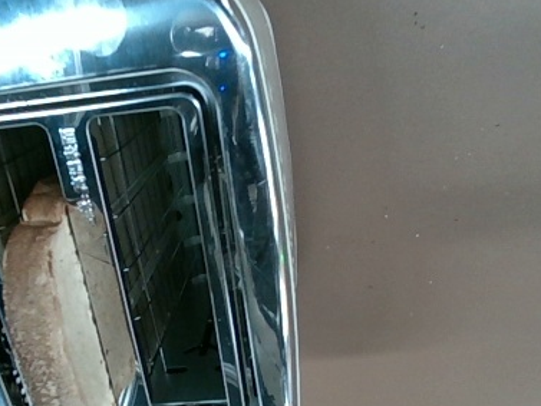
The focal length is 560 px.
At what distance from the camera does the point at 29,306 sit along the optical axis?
0.602 ft

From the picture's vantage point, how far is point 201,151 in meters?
0.21

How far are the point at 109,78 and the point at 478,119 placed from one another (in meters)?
0.27

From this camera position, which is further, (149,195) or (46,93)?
(149,195)

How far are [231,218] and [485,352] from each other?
1.041 feet

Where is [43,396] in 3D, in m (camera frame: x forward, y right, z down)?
(0.190, -0.082, 0.070)

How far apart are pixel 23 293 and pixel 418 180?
290mm

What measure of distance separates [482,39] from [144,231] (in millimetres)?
248

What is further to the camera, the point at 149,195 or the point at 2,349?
the point at 149,195

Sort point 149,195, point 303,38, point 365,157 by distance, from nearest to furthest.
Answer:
point 149,195 → point 303,38 → point 365,157

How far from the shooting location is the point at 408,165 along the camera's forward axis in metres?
0.40

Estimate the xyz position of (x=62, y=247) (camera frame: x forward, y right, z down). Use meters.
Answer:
(0.204, -0.079, 0.017)

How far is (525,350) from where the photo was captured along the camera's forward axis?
0.44m

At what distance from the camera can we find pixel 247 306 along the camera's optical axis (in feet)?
0.74

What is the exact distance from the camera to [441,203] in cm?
40.6

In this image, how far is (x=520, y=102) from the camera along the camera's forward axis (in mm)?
382

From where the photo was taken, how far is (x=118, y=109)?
0.664 feet

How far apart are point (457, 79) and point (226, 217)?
0.755 feet

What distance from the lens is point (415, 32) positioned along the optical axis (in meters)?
0.37

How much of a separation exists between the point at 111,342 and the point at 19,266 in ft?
0.22

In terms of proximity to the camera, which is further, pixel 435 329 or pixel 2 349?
pixel 435 329

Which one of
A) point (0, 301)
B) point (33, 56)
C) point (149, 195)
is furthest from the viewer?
point (149, 195)

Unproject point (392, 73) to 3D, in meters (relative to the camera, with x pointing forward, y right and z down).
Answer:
(0.378, 0.079, -0.083)
